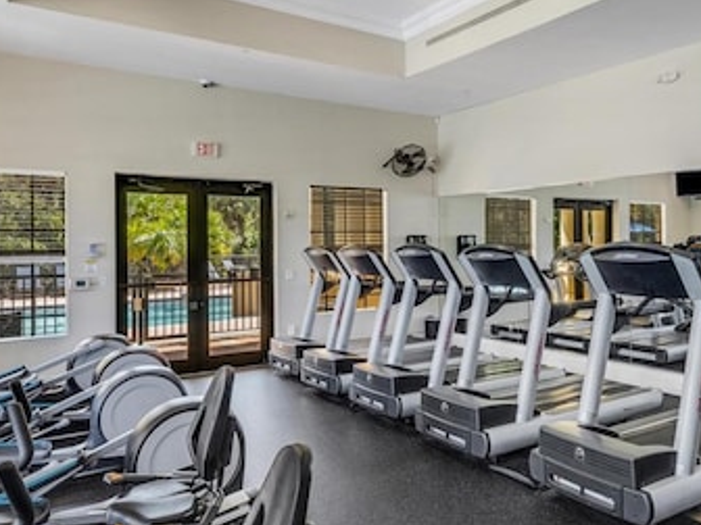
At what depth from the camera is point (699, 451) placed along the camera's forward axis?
11.6 ft

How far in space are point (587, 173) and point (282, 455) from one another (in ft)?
20.3

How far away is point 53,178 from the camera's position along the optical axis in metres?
7.22

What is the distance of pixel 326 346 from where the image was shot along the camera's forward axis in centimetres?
701

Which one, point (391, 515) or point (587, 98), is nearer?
point (391, 515)

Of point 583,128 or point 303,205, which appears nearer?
point 583,128

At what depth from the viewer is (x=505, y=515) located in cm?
345

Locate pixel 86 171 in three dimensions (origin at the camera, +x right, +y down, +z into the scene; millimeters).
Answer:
(-2758, -989, 7280)

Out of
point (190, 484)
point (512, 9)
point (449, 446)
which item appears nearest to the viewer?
point (190, 484)

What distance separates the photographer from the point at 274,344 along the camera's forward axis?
24.4 feet

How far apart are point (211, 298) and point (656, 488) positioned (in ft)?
19.4

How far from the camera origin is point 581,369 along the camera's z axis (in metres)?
6.51

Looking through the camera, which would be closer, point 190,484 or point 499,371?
point 190,484

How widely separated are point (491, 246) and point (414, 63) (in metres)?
3.28

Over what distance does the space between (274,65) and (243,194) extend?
1860 mm

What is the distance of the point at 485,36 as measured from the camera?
5898 millimetres

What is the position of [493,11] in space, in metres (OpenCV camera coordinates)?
(1.38, -2.40, 5.75)

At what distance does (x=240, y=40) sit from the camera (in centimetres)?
629

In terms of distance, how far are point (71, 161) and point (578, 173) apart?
5.59m

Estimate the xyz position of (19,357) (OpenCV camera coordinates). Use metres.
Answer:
(-3.28, 0.95, 7.08)

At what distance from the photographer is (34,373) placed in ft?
17.4

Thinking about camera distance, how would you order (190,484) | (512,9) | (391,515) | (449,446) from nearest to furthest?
(190,484) < (391,515) < (449,446) < (512,9)

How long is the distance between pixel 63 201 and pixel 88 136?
0.74 metres
